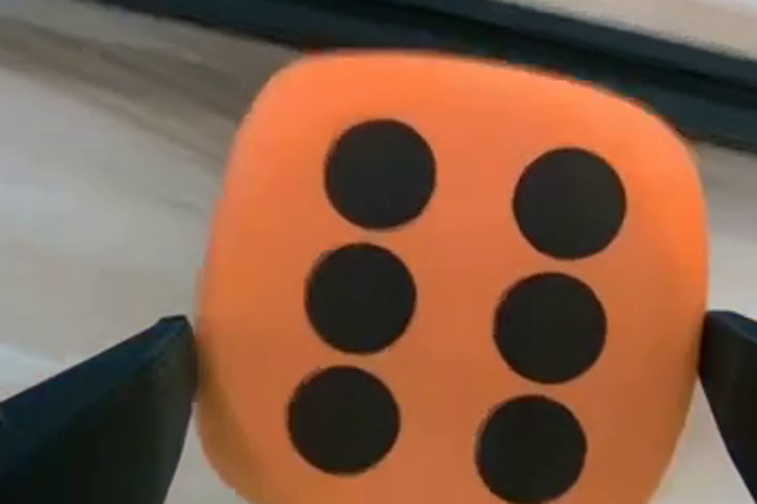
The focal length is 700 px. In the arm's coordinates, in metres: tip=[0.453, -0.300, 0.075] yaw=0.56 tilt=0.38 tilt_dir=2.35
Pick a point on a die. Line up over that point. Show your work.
Die: pixel (454, 303)
Where the gripper would land: (465, 359)
Offset right in the image ≈ -0.001 m
Offset up in the image ≈ 0.009 m
Image right, in the arm's axes = (cos(yaw), sin(yaw)) = (cos(0.56), sin(0.56)) = (0.847, 0.531)
Image up, in the arm's axes = (-sin(yaw), cos(yaw)) = (-0.531, 0.847)
Move = offset right × image right + offset up × image up = -0.001 × (0.847, 0.531) + 0.009 × (-0.531, 0.847) = (-0.006, 0.007) m
Target = tip + move = (0.453, -0.300) + (-0.006, 0.007) = (0.447, -0.293) m
Length of the move = √((-0.006)² + 0.007²) = 0.009 m
Lined up before the move (within 0.02 m)? 0.009 < 0.02, so yes
